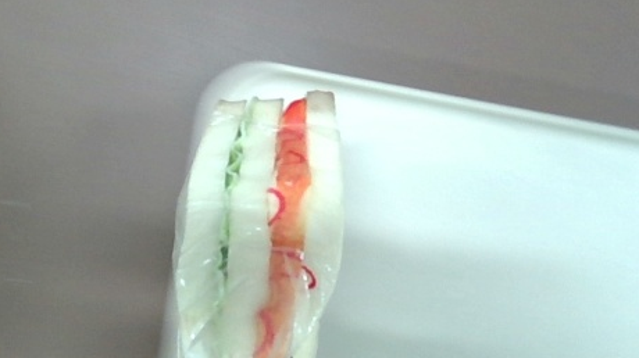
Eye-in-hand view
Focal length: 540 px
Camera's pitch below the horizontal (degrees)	85
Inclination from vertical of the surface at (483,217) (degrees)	89
